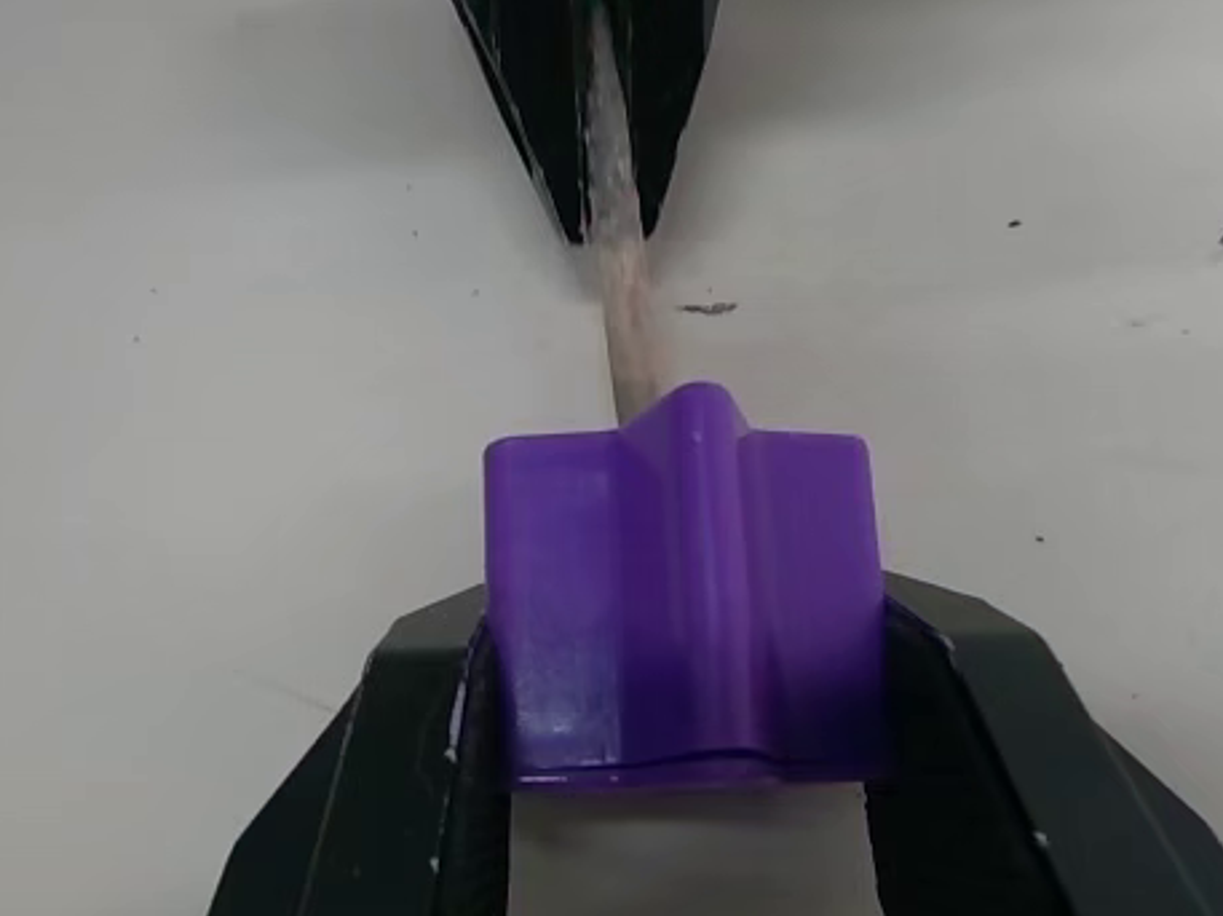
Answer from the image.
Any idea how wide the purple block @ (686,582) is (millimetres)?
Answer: About 31 mm across.
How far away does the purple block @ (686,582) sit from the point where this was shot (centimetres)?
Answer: Roughly 7.6 cm from the viewpoint.
